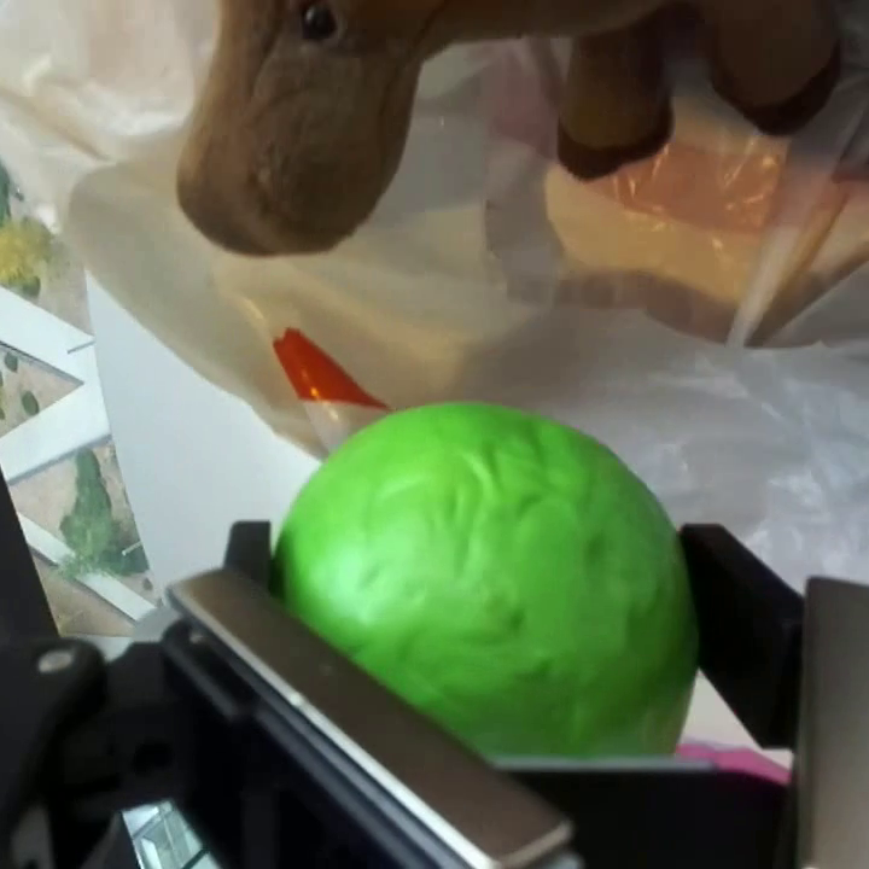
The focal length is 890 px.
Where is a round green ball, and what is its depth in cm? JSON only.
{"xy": [491, 578], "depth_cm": 12.3}
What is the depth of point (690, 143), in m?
0.262
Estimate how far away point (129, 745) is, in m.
0.110
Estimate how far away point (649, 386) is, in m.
0.263
